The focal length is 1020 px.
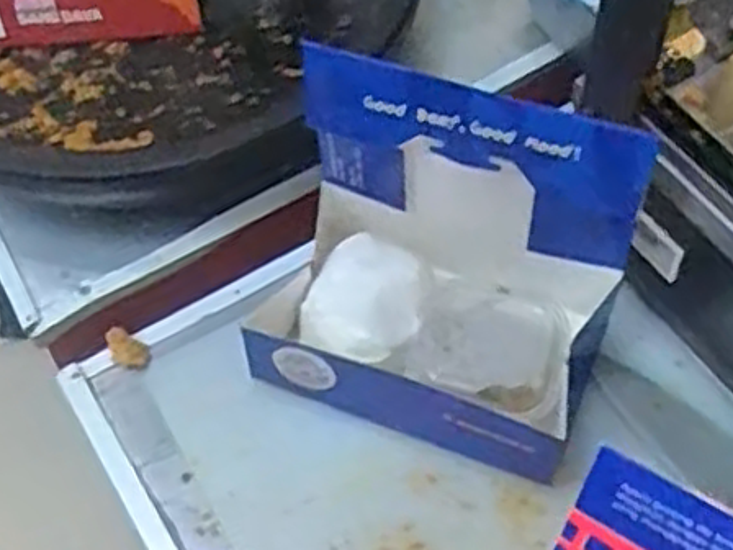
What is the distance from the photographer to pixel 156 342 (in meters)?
0.602

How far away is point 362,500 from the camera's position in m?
0.533

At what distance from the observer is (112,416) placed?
578 mm

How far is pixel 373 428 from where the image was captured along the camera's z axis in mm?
544

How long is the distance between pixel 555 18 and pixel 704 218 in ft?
0.839

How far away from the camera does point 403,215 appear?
1.859 feet

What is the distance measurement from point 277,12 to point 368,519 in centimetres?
32.0

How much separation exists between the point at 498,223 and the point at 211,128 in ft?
0.605

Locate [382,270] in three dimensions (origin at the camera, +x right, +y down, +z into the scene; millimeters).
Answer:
(9, -2, 560)

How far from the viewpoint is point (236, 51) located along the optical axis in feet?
2.142

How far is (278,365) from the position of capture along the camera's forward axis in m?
0.544

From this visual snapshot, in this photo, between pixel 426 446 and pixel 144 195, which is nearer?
pixel 426 446

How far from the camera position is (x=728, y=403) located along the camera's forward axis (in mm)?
557

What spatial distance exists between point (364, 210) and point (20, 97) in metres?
0.240

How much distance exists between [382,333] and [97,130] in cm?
22.4

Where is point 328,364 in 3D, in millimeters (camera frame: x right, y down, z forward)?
(-20, 46, 530)

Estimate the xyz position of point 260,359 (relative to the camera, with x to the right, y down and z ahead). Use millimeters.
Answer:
(-56, 45, 548)

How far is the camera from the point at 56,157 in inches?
23.74

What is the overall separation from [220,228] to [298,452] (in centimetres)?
16.3

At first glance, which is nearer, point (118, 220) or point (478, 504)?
point (478, 504)

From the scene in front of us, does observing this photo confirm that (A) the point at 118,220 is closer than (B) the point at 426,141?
No
